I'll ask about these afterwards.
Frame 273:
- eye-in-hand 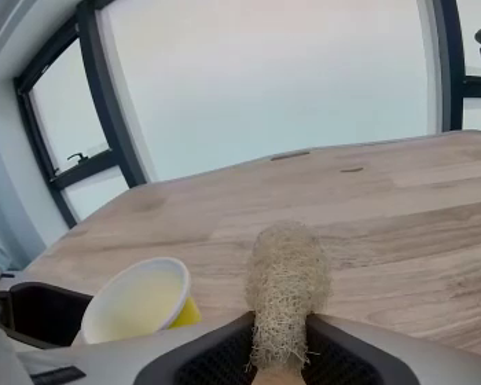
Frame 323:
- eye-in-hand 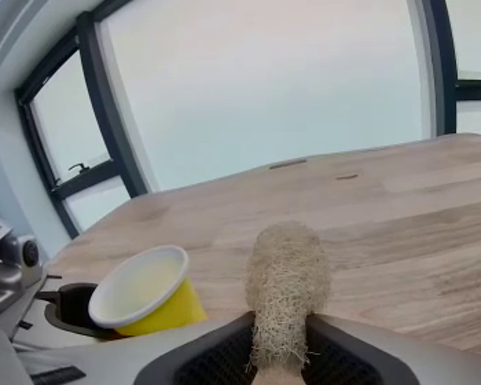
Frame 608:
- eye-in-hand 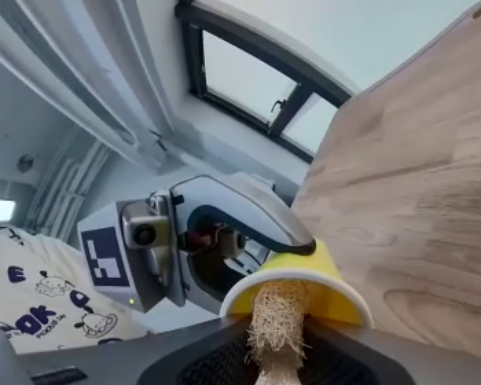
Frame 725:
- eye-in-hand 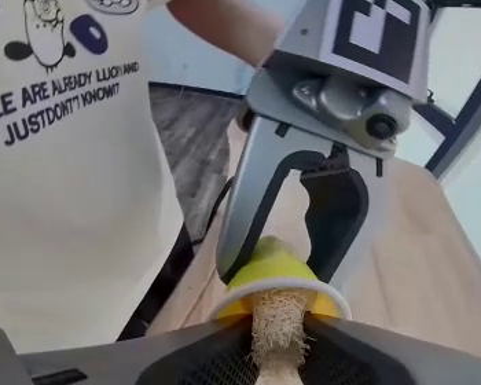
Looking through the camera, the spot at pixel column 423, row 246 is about 332 millimetres away.
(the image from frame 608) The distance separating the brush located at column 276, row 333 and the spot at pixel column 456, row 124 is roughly 343 millimetres.
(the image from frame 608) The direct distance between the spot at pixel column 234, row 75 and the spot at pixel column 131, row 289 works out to 1570 millimetres.
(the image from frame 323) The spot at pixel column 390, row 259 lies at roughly 168 millimetres from the camera.
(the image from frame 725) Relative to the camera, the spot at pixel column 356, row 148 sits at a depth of 116 millimetres.
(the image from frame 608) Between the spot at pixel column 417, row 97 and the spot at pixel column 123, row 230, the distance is 510 millimetres.
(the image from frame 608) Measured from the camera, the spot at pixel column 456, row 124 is 186 millimetres away.
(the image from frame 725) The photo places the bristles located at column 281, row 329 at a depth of 80 millimetres.
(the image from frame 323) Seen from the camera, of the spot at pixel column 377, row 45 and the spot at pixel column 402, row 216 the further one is the spot at pixel column 377, row 45.
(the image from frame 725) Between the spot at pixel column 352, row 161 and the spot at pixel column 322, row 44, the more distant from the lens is the spot at pixel column 352, row 161.
